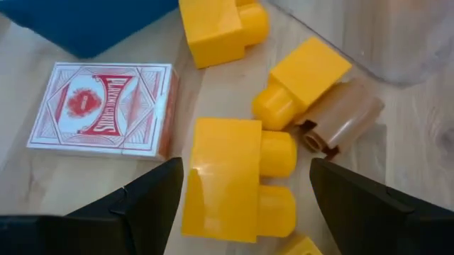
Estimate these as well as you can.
How far am I from the red-printed white card pack, measured at the fingertips? A rough figure will do. Answer: 10 cm
how much do i slide the jaws over and up or down so they're lined up on the glossy yellow plastic brick at pixel 308,71
A rough figure will do. Answer: 4 cm to the right, then 4 cm up
Along the approach axis only, how far from the fingertips to the glossy yellow plastic brick at pixel 308,71? A rough figure will do. Answer: 4 cm
